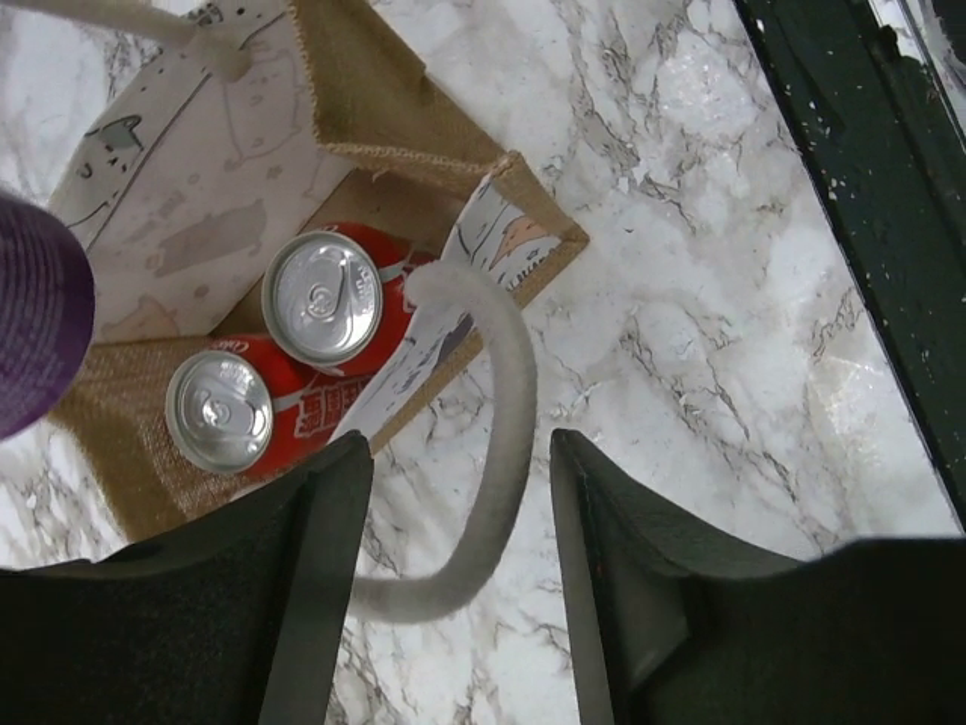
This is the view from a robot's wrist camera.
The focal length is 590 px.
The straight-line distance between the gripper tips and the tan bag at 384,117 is 15.2 cm.
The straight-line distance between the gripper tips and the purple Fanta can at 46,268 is 10.3 cm.
